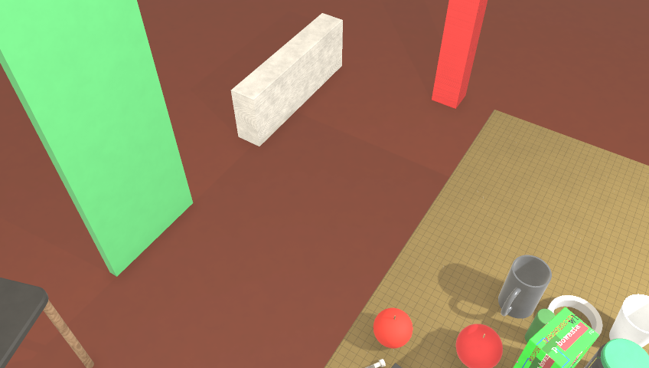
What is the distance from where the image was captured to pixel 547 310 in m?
0.97

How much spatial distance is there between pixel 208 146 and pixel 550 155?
1730mm

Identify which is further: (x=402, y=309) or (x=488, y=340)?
(x=402, y=309)

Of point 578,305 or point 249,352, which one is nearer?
point 578,305

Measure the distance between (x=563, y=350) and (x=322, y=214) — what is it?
1.60 meters

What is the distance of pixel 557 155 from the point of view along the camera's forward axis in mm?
1347

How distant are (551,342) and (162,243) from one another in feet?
5.80

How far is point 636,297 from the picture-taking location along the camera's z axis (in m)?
0.98

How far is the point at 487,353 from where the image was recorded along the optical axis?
3.084ft

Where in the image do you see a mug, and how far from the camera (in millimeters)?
(521, 291), 995 millimeters

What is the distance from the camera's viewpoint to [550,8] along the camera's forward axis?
3.49 m

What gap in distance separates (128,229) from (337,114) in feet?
3.91

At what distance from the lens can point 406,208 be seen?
241.2 centimetres

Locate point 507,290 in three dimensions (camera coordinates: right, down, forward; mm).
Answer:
(338, 196, 1031)

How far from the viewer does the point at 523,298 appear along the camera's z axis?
3.301ft

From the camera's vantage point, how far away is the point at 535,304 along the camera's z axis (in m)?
1.03

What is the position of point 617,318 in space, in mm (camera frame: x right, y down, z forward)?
(521, 239, 992)

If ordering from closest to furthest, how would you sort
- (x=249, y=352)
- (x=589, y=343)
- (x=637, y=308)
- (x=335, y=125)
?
(x=589, y=343)
(x=637, y=308)
(x=249, y=352)
(x=335, y=125)
